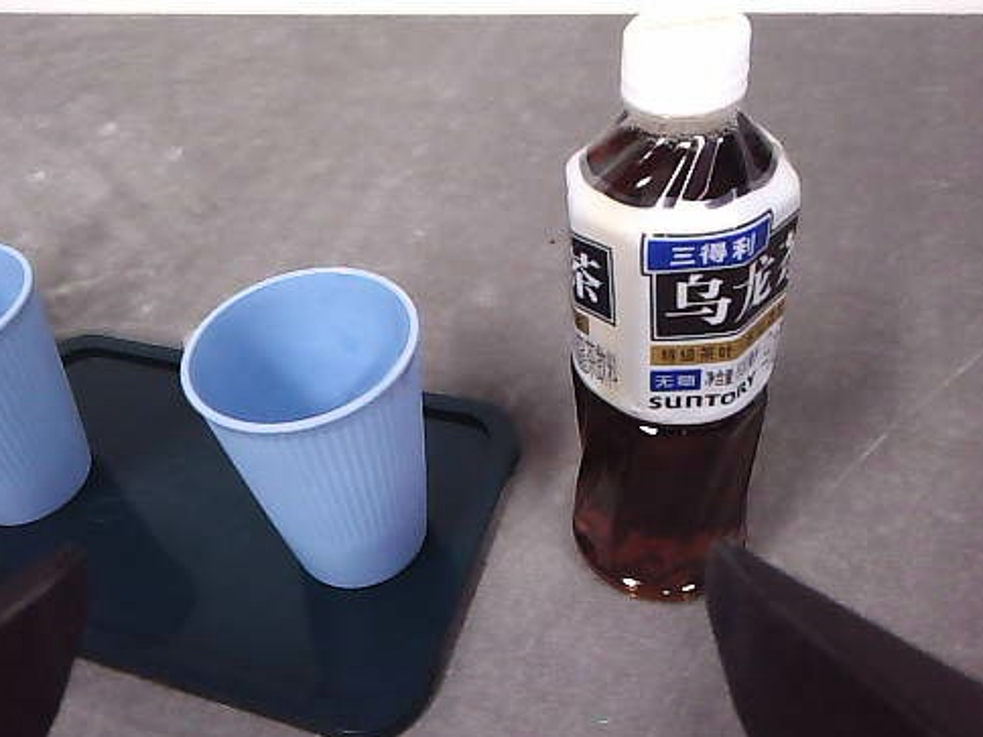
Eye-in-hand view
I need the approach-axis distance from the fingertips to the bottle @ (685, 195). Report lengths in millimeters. About 124mm, forward only.
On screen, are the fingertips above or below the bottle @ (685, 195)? In the photo, the fingertips are below the bottle @ (685, 195).
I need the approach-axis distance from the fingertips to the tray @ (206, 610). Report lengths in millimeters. About 199mm, forward only.
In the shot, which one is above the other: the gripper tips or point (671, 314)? Point (671, 314) appears above the gripper tips in the shot.
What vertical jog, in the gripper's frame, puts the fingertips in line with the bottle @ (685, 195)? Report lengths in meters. The gripper should go 0.026m up.
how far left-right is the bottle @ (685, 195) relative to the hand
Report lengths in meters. Best guess: 0.072m right.
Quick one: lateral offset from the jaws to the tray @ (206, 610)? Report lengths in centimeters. I'd say 7.6cm left.
